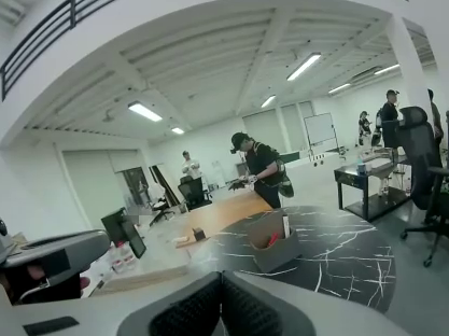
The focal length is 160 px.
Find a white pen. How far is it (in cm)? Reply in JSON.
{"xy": [286, 225], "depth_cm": 56.3}
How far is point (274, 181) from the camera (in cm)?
207.2
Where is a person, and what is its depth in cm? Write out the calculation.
Location: (260, 169)
Endpoints: (249, 175), (280, 156)
Size in the image = sqrt((280 - 249)^2 + (175 - 156)^2) = 36 px
Actual size: about 47.7 cm
Depth = focal length * actual size / size in the image = 160 * 47.7 / 36 = 212.0 cm
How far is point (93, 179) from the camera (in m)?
3.269
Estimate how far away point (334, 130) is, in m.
4.966
